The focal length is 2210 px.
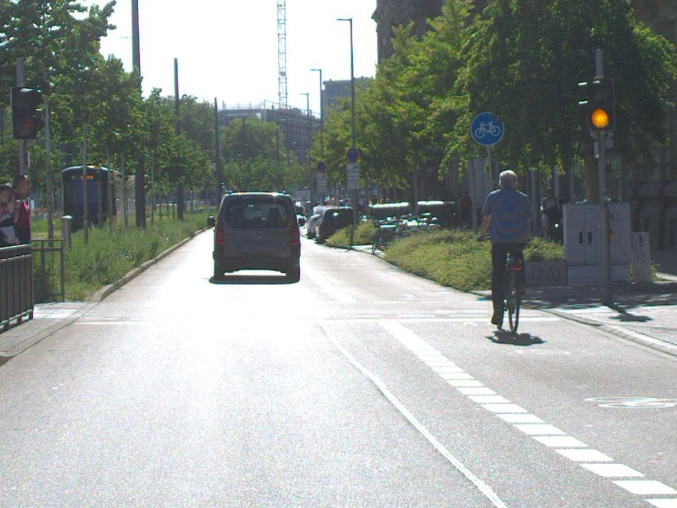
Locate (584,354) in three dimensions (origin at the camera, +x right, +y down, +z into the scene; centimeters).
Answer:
(237, 96, 2136)

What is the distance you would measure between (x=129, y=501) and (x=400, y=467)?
2123 millimetres

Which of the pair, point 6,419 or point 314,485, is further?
point 6,419

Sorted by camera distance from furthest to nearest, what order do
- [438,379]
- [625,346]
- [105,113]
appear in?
[105,113], [625,346], [438,379]

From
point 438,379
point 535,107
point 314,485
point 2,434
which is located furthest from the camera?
point 535,107

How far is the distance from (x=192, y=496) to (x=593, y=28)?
29452 mm

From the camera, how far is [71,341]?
77.1 feet

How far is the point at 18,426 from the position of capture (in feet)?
47.6

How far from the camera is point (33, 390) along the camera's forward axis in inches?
684

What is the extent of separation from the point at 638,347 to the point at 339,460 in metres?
10.2

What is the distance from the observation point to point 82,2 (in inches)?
1587

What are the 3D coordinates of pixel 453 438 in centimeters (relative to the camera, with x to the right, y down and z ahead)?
(73, 116, 1403)

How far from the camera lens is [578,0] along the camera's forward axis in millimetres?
39378

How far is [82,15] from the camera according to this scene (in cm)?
4033

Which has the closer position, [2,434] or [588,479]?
[588,479]

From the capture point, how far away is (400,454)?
13.0 meters

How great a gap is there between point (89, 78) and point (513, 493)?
130 ft

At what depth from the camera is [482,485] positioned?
11.8 metres

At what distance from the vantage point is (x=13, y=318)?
24.3 m

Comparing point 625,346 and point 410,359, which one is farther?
point 625,346

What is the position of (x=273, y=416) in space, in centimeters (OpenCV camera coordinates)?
(-45, 111, 1519)

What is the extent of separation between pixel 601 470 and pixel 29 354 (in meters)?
9.56

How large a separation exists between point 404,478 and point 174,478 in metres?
1.25
